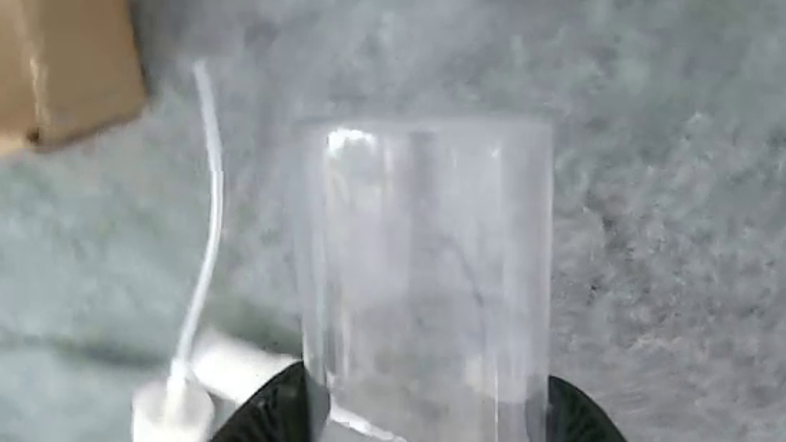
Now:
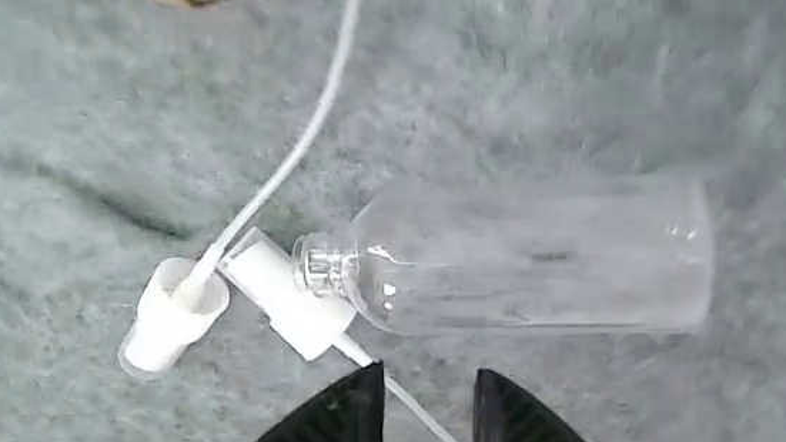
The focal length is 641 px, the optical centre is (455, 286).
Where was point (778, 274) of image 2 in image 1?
[726, 213]
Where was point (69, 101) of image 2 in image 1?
[30, 273]
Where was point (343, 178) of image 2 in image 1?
[277, 260]
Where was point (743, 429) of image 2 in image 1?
[766, 383]
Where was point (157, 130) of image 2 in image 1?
[108, 272]
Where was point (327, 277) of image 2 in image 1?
moved
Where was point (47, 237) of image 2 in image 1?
[49, 399]
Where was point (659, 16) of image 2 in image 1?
[500, 14]
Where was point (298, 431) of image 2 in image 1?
on the gripper
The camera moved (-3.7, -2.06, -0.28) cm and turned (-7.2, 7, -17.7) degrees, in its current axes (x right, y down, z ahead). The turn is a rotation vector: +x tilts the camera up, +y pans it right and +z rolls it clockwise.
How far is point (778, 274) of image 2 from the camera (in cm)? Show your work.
Match in image 1: (726, 213)
Lens distortion: small
Without the rotation = (726, 213) rotated by (7.2, -7, 17.7) degrees = (663, 209)
Parallax in x = 663 - 778 = -115 px
Pixels from centre = 663 - 455 = 208 px
Depth = (focal length * move right - pixels from centre * move ahead) / parallax = (641 * (-3.7) - 208 * (-0.28)) / (-115) = (-2371.7 - (-58.24)) / (-115) = -2313.46 / (-115) = 20.1 cm
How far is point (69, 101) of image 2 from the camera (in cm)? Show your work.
Match in image 1: (30, 273)
Lens distortion: small
Without the rotation = (30, 273) rotated by (7.2, -7, 17.7) degrees = (-64, 30)
Parallax in x = -64 - 69 = -133 px
Pixels from centre = -64 - 455 = -519 px
Depth = (focal length * move right - pixels from centre * move ahead) / parallax = (641 * (-3.7) - (-519) * (-0.28)) / (-133) = (-2371.7 - 145.32) / (-133) = -2517.02 / (-133) = 18.9 cm
